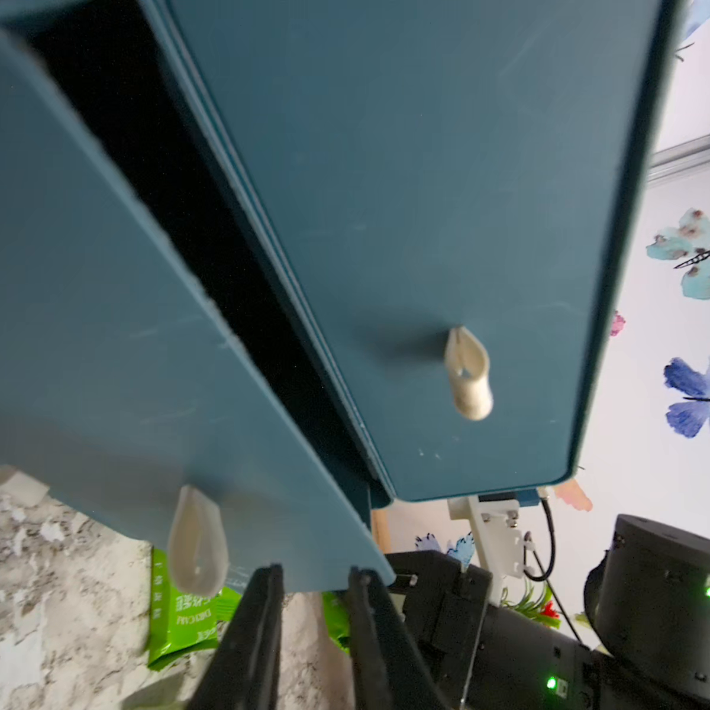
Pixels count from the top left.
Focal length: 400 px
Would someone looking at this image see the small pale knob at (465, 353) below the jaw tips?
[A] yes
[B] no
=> B
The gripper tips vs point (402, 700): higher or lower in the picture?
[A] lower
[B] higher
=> B
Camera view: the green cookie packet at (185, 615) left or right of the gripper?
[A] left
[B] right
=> A
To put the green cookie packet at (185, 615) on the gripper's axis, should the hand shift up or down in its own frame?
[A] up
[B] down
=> B
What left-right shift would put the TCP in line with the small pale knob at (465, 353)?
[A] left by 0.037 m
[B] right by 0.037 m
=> B
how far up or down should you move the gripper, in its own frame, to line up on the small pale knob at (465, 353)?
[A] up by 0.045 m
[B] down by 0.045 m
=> A
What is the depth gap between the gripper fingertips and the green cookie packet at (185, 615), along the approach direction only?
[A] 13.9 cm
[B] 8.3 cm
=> B
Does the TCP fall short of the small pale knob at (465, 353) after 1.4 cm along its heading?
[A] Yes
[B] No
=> A
